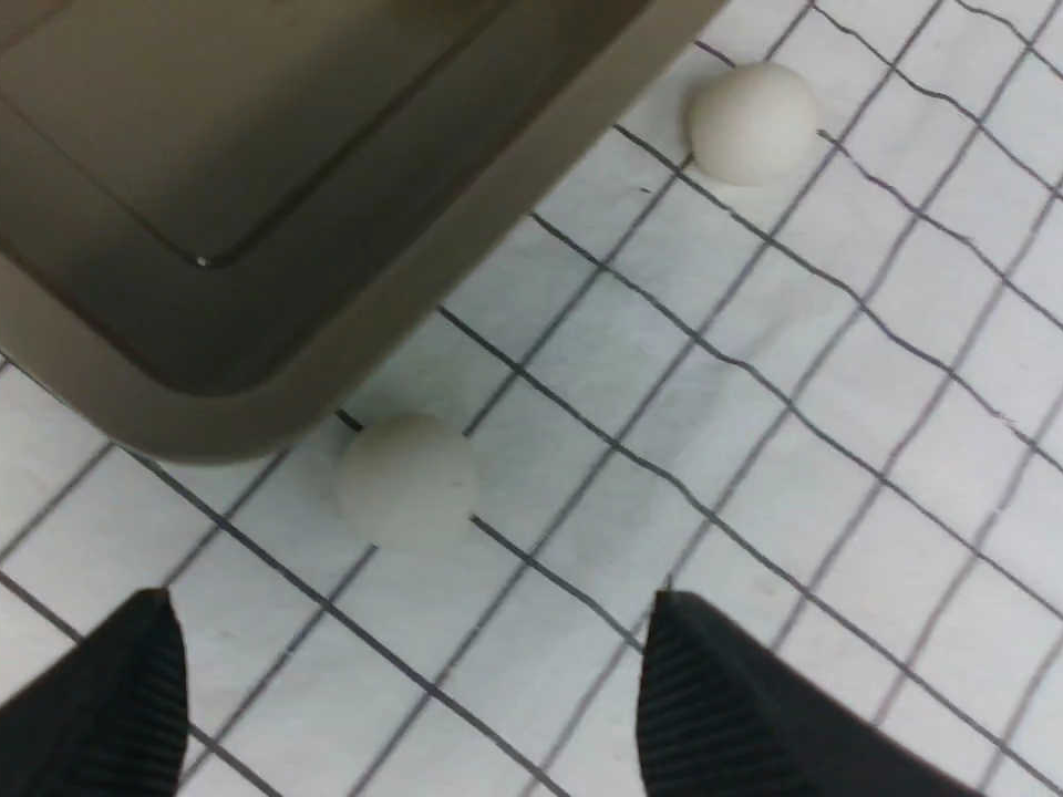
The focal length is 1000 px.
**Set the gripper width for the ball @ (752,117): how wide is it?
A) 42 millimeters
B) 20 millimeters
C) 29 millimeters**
A) 42 millimeters

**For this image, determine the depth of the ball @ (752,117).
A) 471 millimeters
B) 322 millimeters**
B) 322 millimeters

